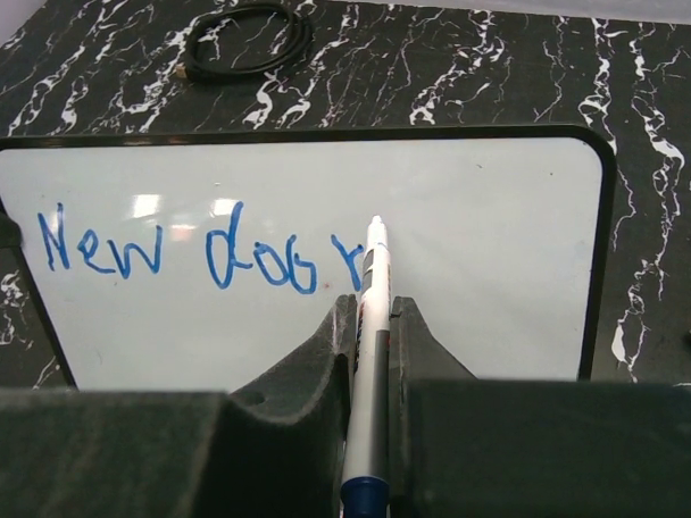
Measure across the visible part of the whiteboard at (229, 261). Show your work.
True span ≈ 29.0 cm
Endpoints: (26, 267), (593, 253)
Span in pixels = √((593 - 26)² + (267 - 253)²) = 567 px
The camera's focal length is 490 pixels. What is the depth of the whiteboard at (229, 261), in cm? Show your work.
Distance from the camera = focal length · true span / span in pixels = 490 · 29.0 / 567 = 25.1 cm
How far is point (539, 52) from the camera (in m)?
0.50
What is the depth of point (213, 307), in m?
0.26
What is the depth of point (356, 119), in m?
0.48
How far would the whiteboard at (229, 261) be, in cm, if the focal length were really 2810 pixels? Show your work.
Distance from the camera = focal length · true span / span in pixels = 2810 · 29.0 / 567 = 143.7 cm
